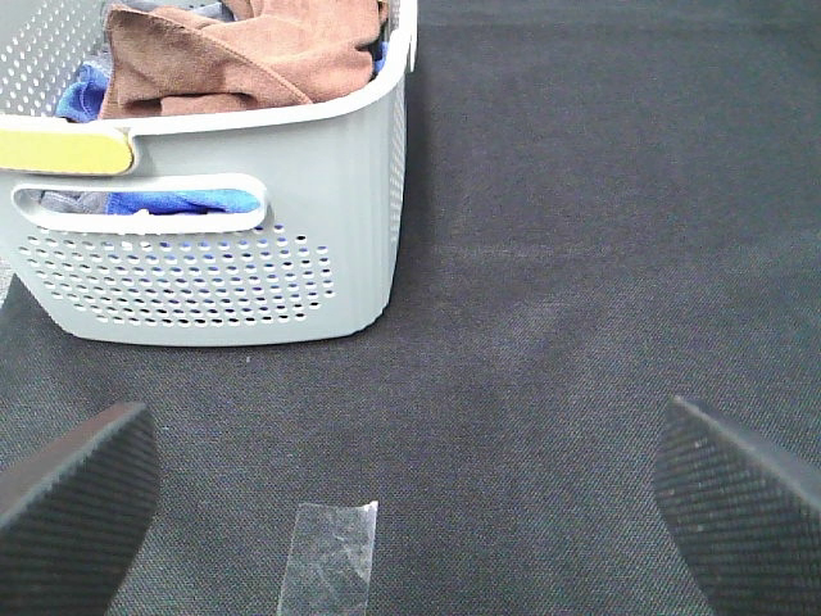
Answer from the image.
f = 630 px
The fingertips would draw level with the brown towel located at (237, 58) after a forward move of 0.356 m.
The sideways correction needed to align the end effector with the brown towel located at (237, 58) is 0.110 m to the left.
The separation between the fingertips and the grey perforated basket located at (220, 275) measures 0.261 m.
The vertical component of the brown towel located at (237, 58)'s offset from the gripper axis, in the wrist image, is 0.060 m up.
